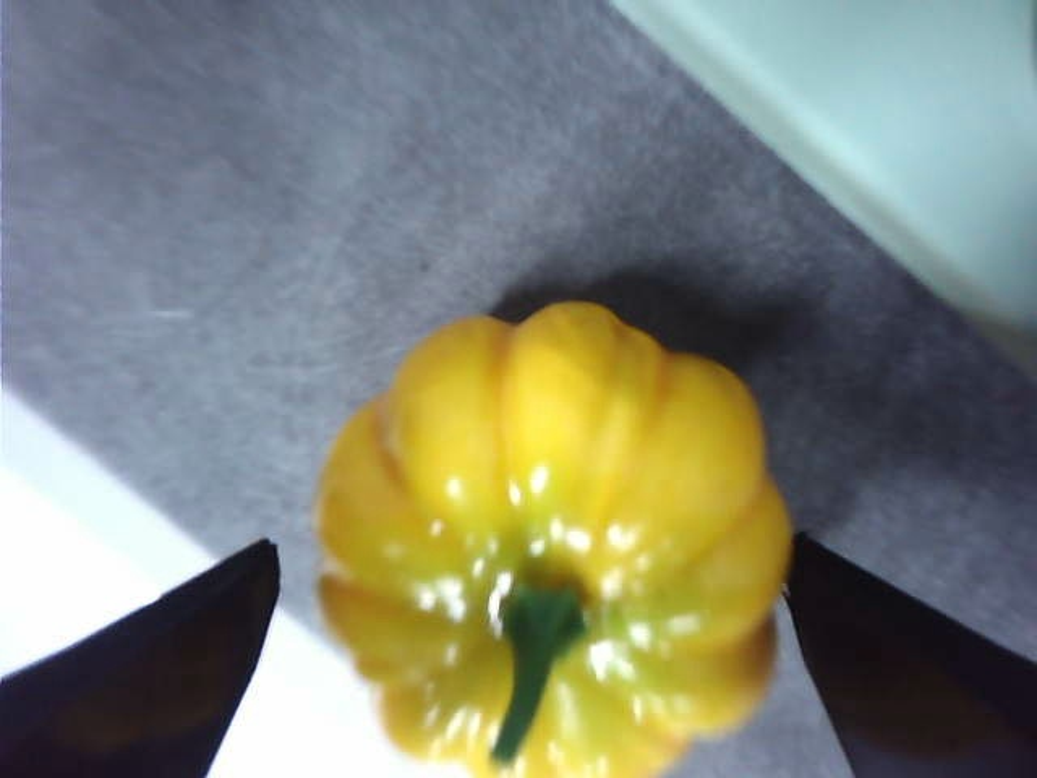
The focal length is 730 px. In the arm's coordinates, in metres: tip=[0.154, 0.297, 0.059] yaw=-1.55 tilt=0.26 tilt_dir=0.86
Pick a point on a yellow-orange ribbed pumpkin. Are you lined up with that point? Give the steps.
Yellow-orange ribbed pumpkin: pixel (551, 519)
Where the gripper would land: (537, 562)
Gap right in the image: about 0.004 m
Gap up in the image: about 0.014 m
Image right, in the arm's axes = (cos(yaw), sin(yaw)) = (cos(-1.55), sin(-1.55)) = (0.021, -1.000)
Image up, in the arm's axes = (-sin(yaw), cos(yaw)) = (1.000, 0.021)
Move = gap right * image right + gap up * image up = 0.004 * (0.021, -1.000) + 0.014 * (1.000, 0.021) = (0.014, -0.004) m
Target = tip + move = (0.154, 0.297) + (0.014, -0.004) = (0.168, 0.293) m
Distance to move = sqrt(0.014^2 + (-0.004)^2) = 0.015 m
Lined up (within 0.02 m)? 0.015 < 0.02, so yes
